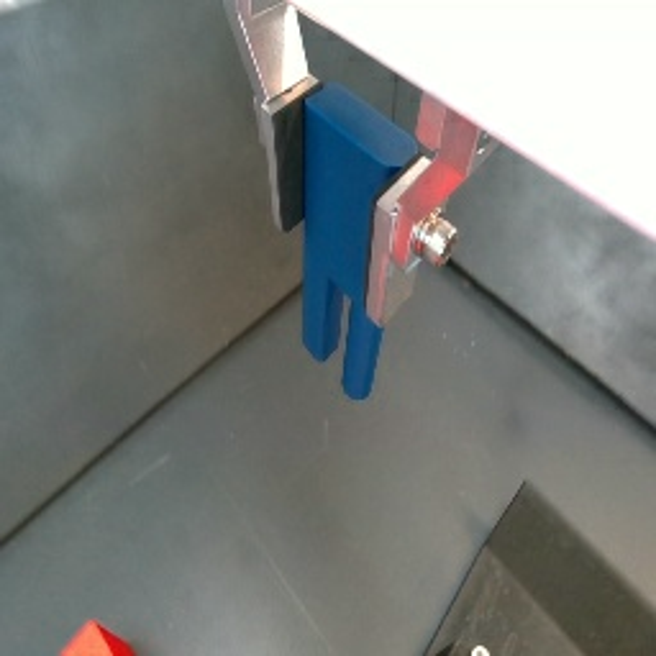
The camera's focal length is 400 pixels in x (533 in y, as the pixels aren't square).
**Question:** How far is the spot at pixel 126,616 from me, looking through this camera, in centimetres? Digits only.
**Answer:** 23.1

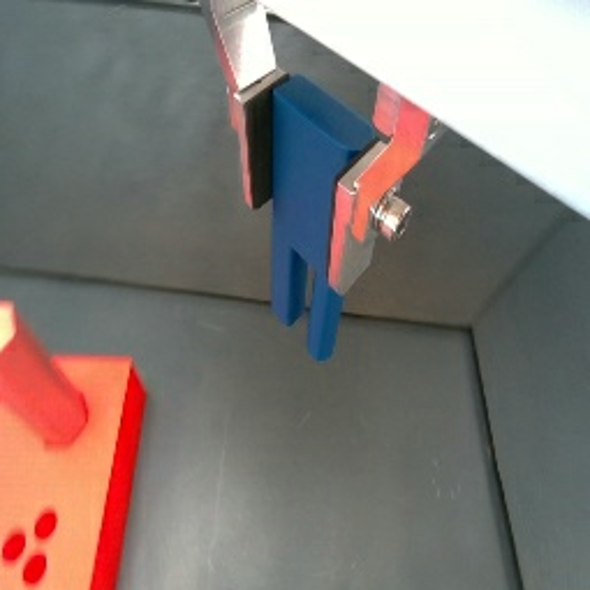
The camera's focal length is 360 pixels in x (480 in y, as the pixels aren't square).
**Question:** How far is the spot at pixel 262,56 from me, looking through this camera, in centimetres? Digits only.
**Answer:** 12.4

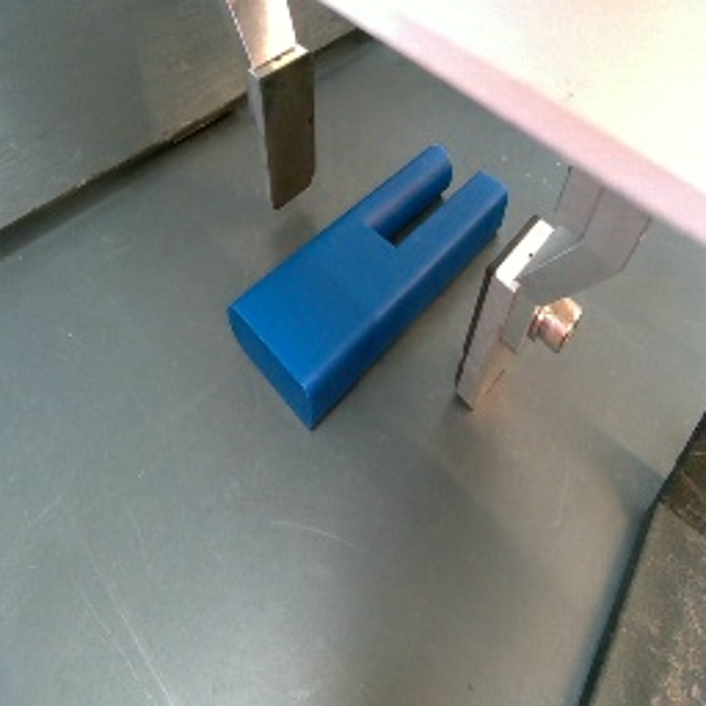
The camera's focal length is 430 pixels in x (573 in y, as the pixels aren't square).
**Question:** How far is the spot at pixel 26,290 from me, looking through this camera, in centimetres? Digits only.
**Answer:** 15.4

